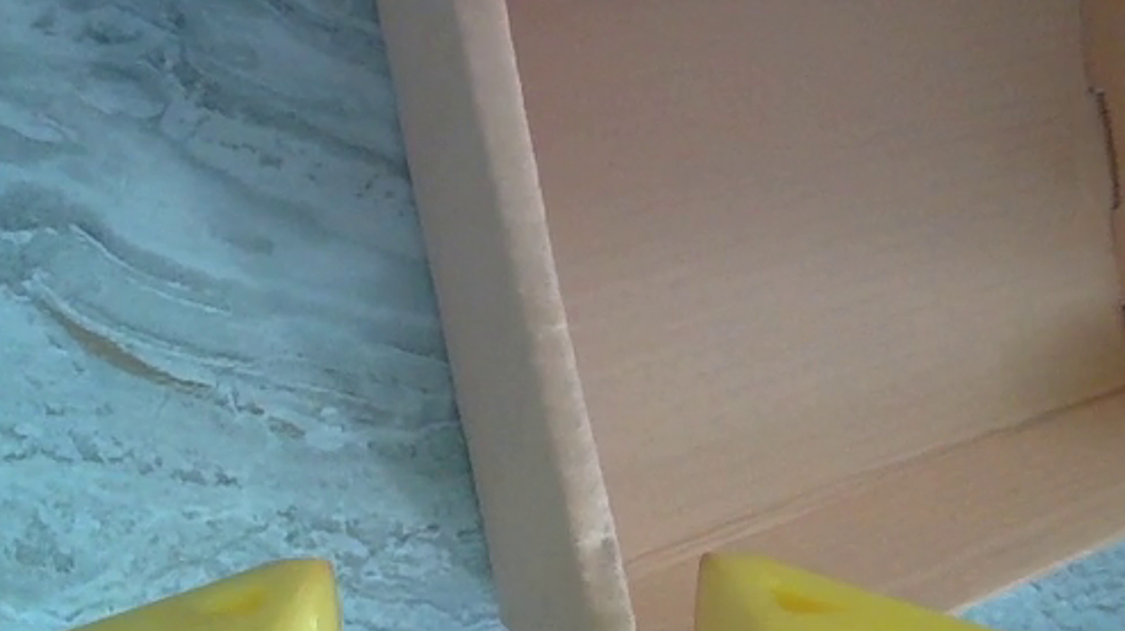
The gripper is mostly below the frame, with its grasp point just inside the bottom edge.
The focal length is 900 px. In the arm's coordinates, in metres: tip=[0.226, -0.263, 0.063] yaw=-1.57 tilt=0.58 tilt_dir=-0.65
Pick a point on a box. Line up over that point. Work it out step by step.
Box: at (800, 35)
Going straight down, the gripper lands at: (397, 498)
Gap right in the image ≈ 0.073 m
Gap up in the image ≈ 0.077 m
Image right, in the arm's axes = (cos(yaw), sin(yaw)) = (cos(-1.57), sin(-1.57)) = (0.001, -1.000)
Image up, in the arm's axes = (-sin(yaw), cos(yaw)) = (1.000, 0.001)
Move = gap right × image right + gap up × image up = 0.073 × (0.001, -1.000) + 0.077 × (1.000, 0.001) = (0.077, -0.073) m
Target = tip + move = (0.226, -0.263) + (0.077, -0.073) = (0.303, -0.336) m
Length of the move = √(0.077² + (-0.073)²) = 0.106 m
Already lined up (within 0.02 m)? 0.106 ≥ 0.02, so no
